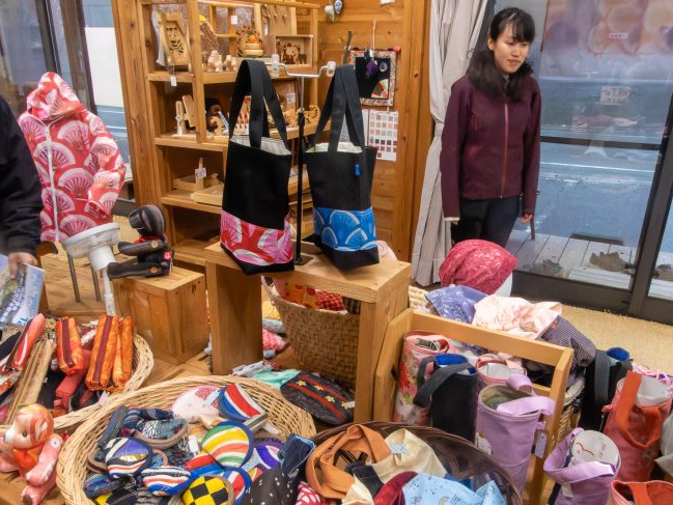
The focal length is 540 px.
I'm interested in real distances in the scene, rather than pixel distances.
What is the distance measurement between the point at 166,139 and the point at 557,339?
7.86ft

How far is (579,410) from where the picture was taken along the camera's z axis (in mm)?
1319

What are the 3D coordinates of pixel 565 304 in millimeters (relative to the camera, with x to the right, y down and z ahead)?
(1386, 314, 3290)

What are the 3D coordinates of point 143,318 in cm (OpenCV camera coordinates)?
(-54, 18, 148)

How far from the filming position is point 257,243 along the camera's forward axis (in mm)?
1041

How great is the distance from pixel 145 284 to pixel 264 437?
555mm

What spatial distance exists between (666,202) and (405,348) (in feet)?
8.08

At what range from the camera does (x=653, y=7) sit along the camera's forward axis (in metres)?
2.74

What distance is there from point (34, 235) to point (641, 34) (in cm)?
296

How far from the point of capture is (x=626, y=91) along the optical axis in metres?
2.93

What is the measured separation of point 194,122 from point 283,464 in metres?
2.51

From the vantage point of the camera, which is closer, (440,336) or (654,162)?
(440,336)

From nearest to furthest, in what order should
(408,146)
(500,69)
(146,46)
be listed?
(500,69) < (146,46) < (408,146)

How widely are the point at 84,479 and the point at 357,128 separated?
0.83m

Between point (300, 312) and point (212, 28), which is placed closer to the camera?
point (300, 312)

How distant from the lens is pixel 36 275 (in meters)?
1.39

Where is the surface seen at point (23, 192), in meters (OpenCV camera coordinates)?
(-0.91, -0.18, 1.55)

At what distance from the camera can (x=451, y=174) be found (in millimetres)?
2452

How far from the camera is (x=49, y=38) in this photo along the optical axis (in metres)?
4.39

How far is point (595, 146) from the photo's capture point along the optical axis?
307cm

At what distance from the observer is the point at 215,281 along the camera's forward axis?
1236 millimetres

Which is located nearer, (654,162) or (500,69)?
(500,69)

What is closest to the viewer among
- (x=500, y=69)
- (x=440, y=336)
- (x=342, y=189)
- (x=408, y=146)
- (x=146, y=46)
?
(x=342, y=189)
